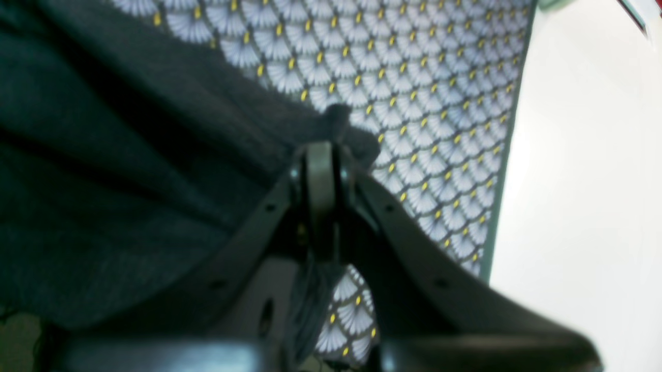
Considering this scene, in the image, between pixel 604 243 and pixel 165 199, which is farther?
pixel 604 243

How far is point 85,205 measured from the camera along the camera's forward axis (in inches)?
6.88

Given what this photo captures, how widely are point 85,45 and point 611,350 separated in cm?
60.8

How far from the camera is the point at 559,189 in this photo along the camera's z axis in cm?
34.9

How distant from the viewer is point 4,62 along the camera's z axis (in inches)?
6.06

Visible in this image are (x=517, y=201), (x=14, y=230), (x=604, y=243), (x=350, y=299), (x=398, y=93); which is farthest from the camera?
(x=604, y=243)

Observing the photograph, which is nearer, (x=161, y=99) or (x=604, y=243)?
(x=161, y=99)

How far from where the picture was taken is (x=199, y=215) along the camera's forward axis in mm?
179

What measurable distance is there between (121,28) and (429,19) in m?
0.28

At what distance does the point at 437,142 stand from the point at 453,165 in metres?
0.03

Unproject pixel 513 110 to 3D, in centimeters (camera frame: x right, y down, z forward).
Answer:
(21.2, -8.8, 32.9)

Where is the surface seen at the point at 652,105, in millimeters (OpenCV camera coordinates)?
(554, -140, 476)

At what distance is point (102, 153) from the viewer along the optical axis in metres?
0.17

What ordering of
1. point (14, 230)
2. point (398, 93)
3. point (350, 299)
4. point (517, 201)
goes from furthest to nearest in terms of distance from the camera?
point (517, 201) > point (398, 93) > point (350, 299) > point (14, 230)

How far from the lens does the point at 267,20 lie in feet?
0.76

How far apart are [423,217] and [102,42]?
26.7 centimetres

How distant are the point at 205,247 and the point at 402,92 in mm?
219

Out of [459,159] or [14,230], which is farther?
[459,159]

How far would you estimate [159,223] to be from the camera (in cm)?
18.4

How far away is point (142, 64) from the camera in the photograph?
0.17 meters

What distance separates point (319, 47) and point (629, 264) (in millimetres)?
508

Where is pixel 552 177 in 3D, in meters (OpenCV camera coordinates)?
(0.272, -0.011, 0.346)

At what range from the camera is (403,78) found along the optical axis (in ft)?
0.91
